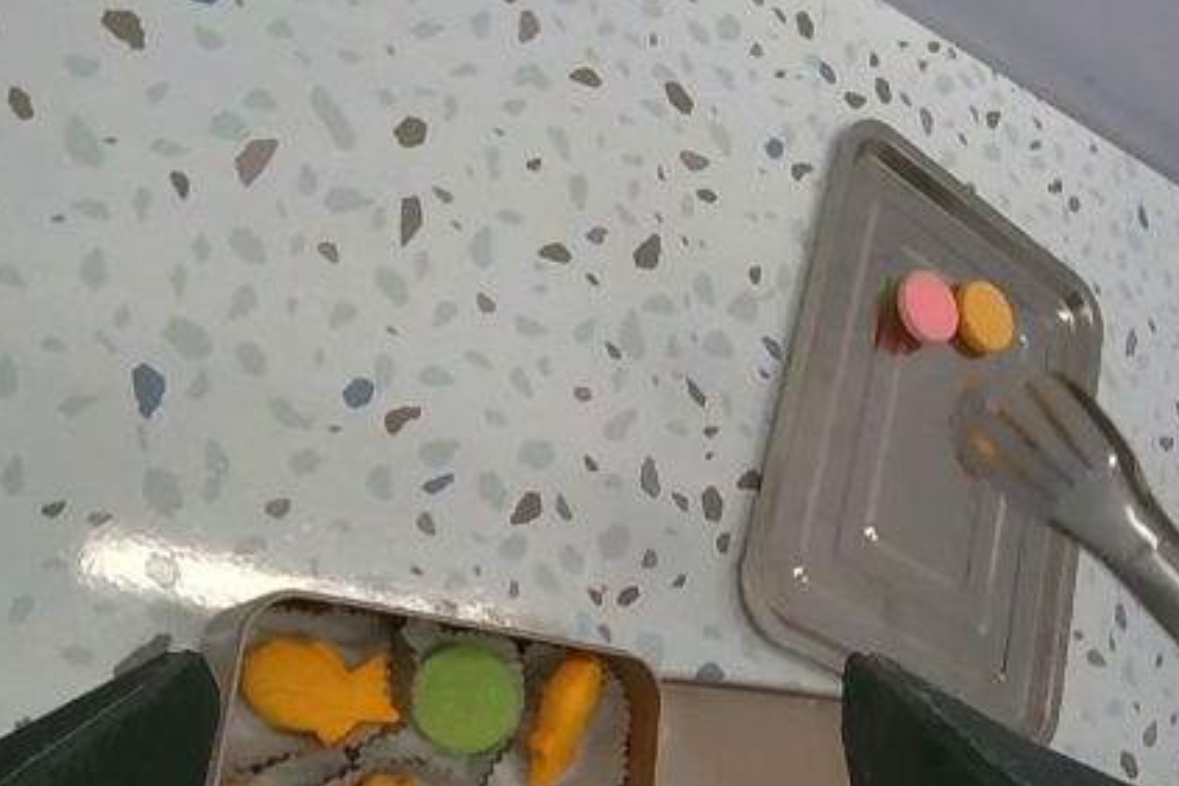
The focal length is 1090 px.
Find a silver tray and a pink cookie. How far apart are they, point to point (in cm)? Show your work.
Silver tray: at (890, 553), depth ≈ 63.4 cm
Pink cookie: at (921, 299), depth ≈ 66.7 cm
Difference in the image plane ≈ 15.6 cm
Depth difference = 66.7 − 63.4 = 3.3 cm
Total distance = √(difference in the image plane² + depth difference²) = √(15.6² + 3.3²) = 15.9 cm
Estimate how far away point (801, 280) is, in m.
0.64
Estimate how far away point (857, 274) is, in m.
0.66
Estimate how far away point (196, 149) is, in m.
0.46
